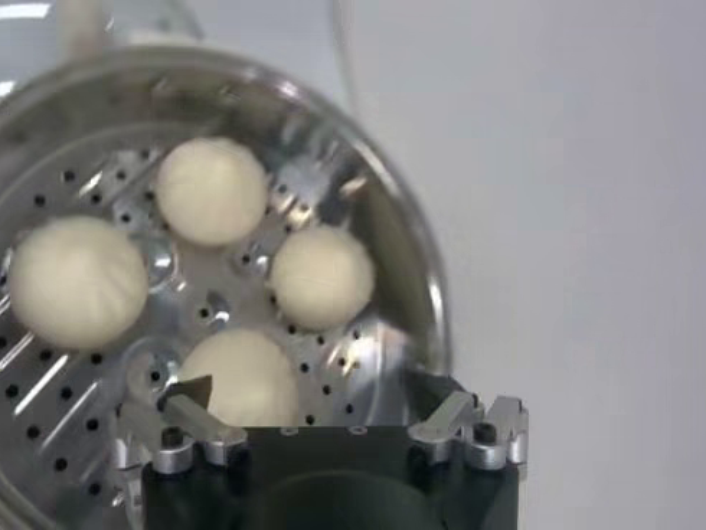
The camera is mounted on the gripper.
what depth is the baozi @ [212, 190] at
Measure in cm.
31.0 cm

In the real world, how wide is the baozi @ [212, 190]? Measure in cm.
7.5 cm

